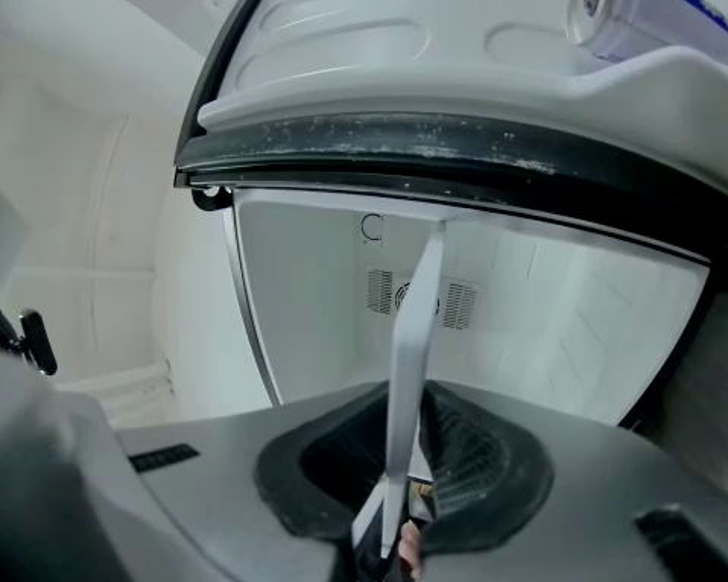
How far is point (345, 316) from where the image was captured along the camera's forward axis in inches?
17.48

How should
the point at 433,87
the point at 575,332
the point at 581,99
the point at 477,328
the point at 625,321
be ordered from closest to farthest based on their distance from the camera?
the point at 581,99 → the point at 433,87 → the point at 625,321 → the point at 575,332 → the point at 477,328

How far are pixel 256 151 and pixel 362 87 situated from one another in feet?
0.22

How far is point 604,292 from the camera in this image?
182mm

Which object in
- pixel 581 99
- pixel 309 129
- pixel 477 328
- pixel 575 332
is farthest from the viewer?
pixel 477 328

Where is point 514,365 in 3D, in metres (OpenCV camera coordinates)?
(0.269, 0.146, 0.357)

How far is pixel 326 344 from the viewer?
40.1 cm

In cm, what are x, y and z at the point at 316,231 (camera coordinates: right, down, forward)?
(-6.5, -7.8, 30.3)

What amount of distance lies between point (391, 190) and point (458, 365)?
0.41 meters

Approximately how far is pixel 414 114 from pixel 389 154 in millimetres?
19

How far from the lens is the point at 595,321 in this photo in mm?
196

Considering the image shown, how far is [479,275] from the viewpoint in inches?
12.76

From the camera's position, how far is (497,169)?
6.6 cm

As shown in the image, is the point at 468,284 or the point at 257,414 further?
the point at 468,284

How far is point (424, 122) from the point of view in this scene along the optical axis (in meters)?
0.07

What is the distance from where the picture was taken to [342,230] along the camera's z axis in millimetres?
357

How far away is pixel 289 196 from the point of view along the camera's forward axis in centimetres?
16.9

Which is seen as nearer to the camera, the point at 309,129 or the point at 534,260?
the point at 309,129

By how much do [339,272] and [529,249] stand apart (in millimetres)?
302

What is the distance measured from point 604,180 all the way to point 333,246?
13.02 inches

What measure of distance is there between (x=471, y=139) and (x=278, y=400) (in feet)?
1.25

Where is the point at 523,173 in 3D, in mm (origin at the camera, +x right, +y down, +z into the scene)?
(56, -42, 62)

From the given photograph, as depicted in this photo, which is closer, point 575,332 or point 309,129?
point 309,129
